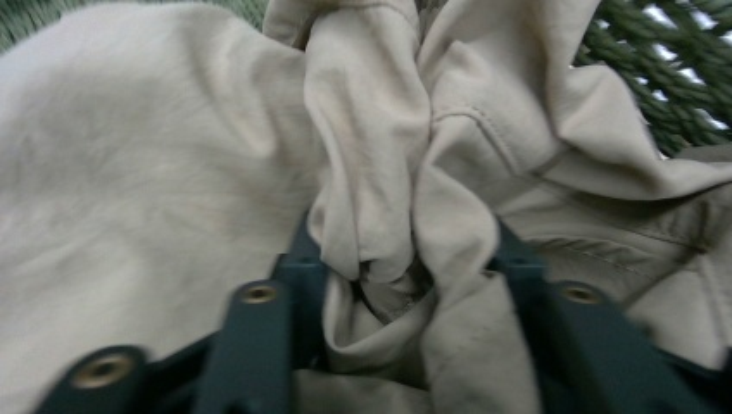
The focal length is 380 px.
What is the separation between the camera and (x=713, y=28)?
17.2cm

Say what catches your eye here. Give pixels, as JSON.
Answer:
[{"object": "beige garment", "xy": [484, 173]}]

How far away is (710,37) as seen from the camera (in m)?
0.173
